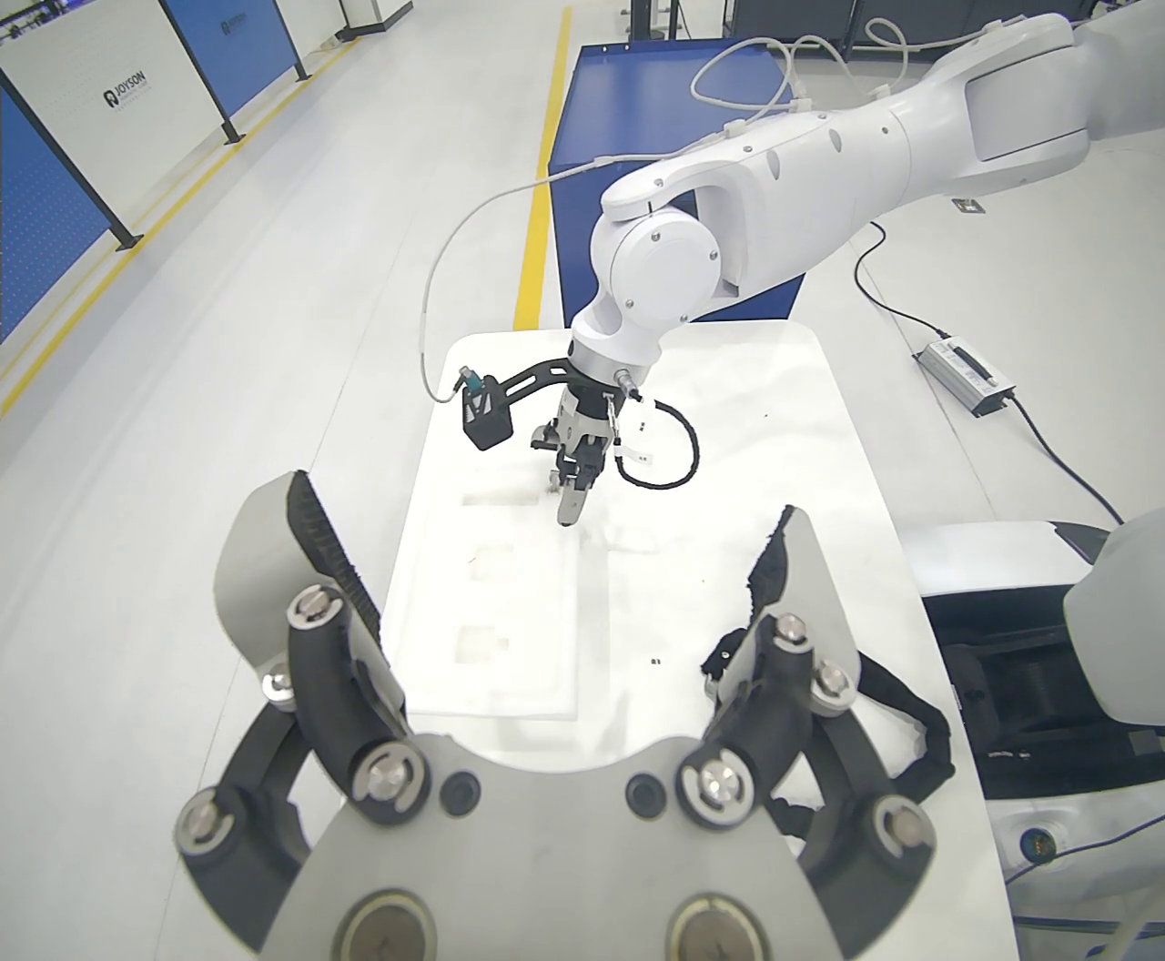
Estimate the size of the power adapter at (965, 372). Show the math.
Actual size: about 28.3 cm
Edge pixels: (933, 342), (1002, 407)
Size in the image = sqrt((1002 - 933)^2 + (407 - 342)^2) = 95 px
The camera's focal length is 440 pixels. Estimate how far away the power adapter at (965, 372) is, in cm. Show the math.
Depth = focal length * actual size / size in the image = 440 * 28.3 / 95 = 131.1 cm
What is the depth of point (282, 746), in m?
0.08
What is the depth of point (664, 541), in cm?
51.9
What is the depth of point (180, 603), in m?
1.20
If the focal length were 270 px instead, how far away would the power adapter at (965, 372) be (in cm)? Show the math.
Depth = focal length * actual size / size in the image = 270 * 28.3 / 95 = 80.4 cm
